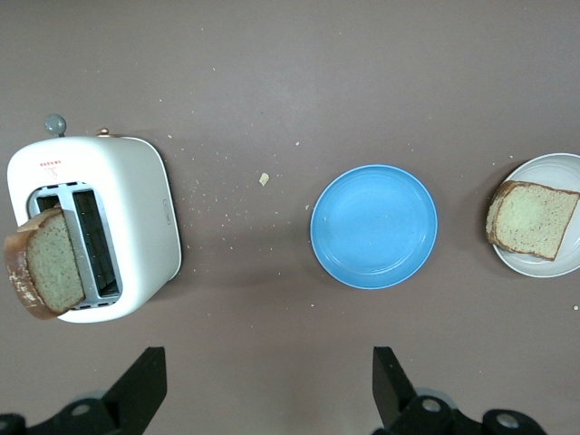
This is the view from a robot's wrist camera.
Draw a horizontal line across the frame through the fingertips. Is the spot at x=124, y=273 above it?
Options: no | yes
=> yes
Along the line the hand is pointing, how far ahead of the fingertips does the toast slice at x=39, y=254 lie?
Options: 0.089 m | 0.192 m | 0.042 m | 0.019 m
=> 0.192 m
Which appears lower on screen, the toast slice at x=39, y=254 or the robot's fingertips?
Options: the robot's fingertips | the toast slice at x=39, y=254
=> the robot's fingertips
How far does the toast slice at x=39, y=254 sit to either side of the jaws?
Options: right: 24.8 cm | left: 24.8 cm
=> left: 24.8 cm
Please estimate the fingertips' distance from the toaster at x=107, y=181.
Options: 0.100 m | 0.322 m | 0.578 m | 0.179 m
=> 0.322 m
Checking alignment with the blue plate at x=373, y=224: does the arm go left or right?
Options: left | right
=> right
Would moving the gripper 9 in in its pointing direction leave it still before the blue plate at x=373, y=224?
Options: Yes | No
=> Yes
